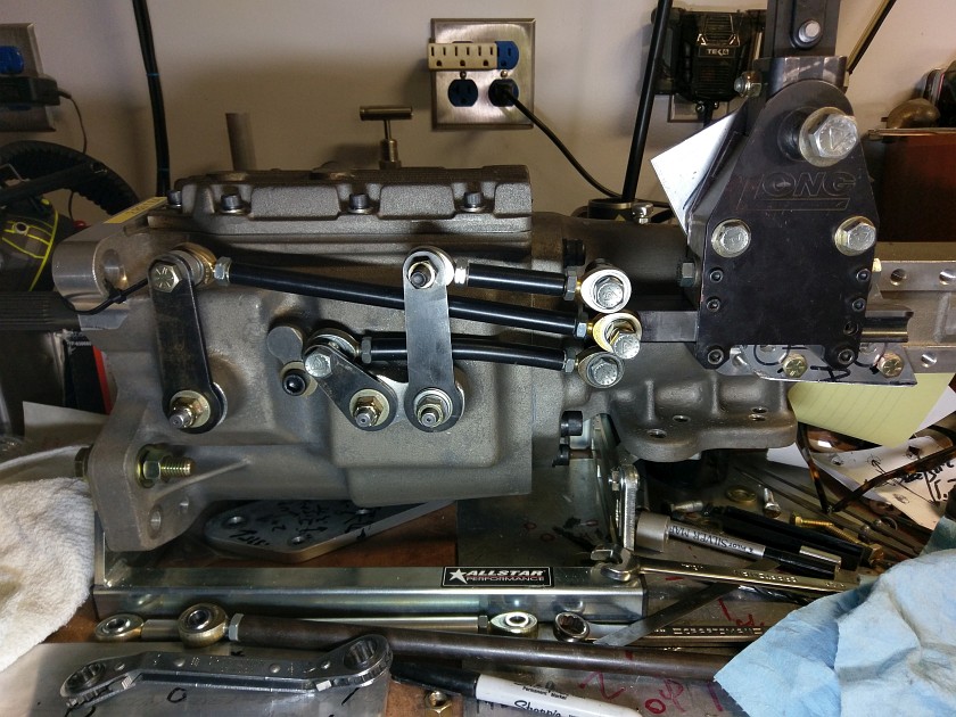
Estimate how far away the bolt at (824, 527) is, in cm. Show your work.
Edges: (789, 520), (866, 544)
Actual span across the line of sight: about 5.5 cm
Span in pixels = sqrt((866 - 789)^2 + (544 - 520)^2) = 81 px
Focal length: about 720 px
Depth = focal length * actual span / span in pixels = 720 * 5.5 / 81 = 48.9 cm
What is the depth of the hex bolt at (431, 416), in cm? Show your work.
Edges: (417, 416), (447, 416)
Actual span across the line of sight: about 1.7 cm
Span in pixels = 447 - 417 = 30 px
Depth = focal length * actual span / span in pixels = 720 * 1.7 / 30 = 40.8 cm
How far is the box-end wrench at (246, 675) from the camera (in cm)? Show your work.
Edges: (61, 685), (390, 661)
Actual span across the line of sight: about 18.3 cm
Span in pixels = sqrt((390 - 61)^2 + (685 - 661)^2) = 330 px
Depth = focal length * actual span / span in pixels = 720 * 18.3 / 330 = 39.9 cm
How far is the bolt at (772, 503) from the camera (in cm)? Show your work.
Edges: (769, 488), (770, 517)
Actual span across the line of sight: about 2.4 cm
Span in pixels = sqrt((770 - 769)^2 + (517 - 488)^2) = 29 px
Depth = focal length * actual span / span in pixels = 720 * 2.4 / 29 = 59.6 cm
